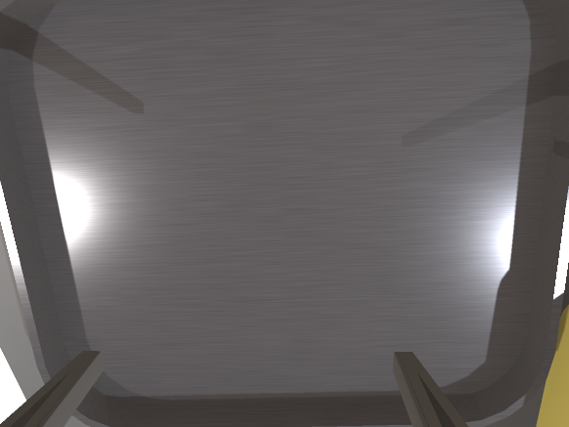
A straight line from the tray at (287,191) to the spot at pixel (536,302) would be 134 mm long.
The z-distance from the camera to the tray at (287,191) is 193 mm.
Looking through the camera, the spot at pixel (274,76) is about 179 mm away.
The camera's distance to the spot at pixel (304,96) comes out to 181 mm.
